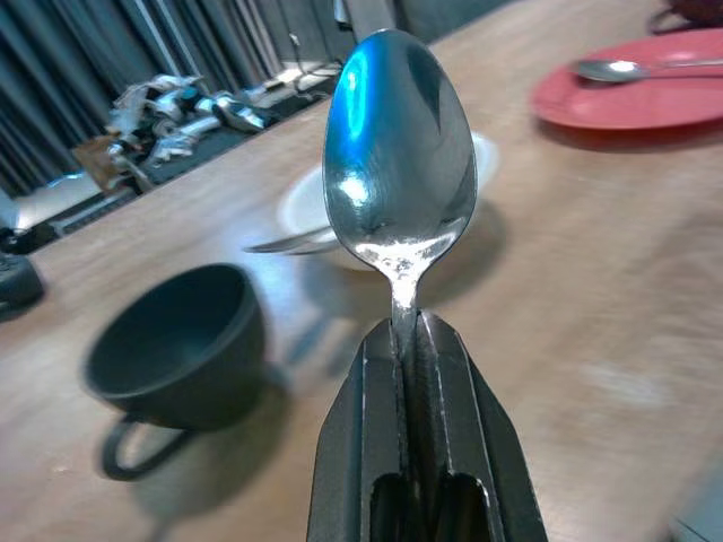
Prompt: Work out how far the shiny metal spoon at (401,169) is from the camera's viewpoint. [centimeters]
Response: 12.5

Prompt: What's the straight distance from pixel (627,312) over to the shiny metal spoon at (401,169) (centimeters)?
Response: 15.9

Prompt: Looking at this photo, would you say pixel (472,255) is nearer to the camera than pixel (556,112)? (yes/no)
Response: Yes

